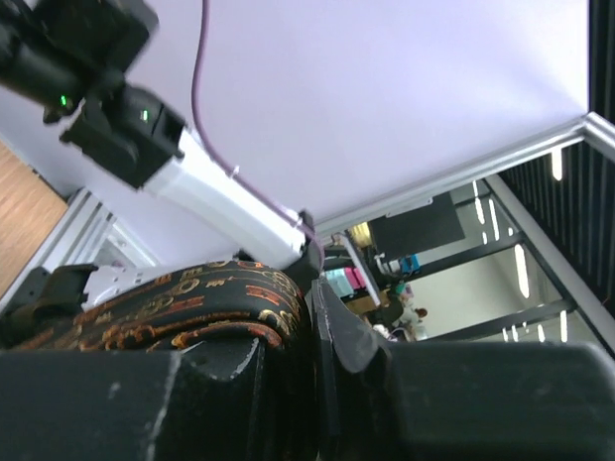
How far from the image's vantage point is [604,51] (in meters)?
2.697

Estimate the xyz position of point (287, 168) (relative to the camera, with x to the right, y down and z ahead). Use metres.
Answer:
(-0.039, -0.119, 0.744)

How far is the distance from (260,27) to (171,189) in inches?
14.27

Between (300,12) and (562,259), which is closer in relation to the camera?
(300,12)

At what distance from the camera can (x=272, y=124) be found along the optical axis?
2.261 feet

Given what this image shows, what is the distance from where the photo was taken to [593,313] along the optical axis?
3.560 meters

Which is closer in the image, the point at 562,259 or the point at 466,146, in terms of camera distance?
the point at 466,146

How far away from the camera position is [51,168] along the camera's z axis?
0.729 meters

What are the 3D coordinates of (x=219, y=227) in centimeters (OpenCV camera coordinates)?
(-9.1, -0.3, 40.6)

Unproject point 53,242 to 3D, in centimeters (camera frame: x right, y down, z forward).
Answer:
(-43.0, 2.0, 65.0)

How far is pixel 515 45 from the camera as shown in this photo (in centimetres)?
62.7

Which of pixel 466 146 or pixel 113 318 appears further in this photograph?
pixel 466 146

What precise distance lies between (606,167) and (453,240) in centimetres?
298.1

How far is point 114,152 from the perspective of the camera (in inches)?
12.30

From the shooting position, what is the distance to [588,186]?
10.934 feet

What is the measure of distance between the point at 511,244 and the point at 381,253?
401.6cm

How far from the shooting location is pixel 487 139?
0.728 meters

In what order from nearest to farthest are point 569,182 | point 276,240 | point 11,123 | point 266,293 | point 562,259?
point 266,293
point 276,240
point 11,123
point 569,182
point 562,259

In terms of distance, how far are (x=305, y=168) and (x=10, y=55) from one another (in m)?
0.518

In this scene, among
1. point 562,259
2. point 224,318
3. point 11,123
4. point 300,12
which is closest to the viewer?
point 224,318

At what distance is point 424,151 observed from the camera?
2.418 feet

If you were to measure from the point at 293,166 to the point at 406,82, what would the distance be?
0.247 metres

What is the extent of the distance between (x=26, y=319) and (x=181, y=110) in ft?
1.300
